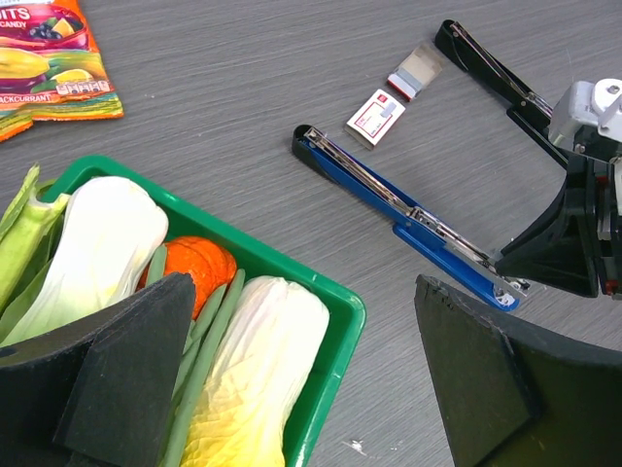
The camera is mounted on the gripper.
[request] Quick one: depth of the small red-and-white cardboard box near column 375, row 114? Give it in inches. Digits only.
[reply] 16.5
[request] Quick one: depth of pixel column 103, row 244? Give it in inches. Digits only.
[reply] 8.5
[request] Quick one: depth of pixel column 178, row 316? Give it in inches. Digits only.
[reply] 5.2
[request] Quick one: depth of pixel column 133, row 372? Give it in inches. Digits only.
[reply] 3.9
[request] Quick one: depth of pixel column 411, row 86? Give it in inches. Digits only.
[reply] 17.8
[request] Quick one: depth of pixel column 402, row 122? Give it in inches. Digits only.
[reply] 17.4
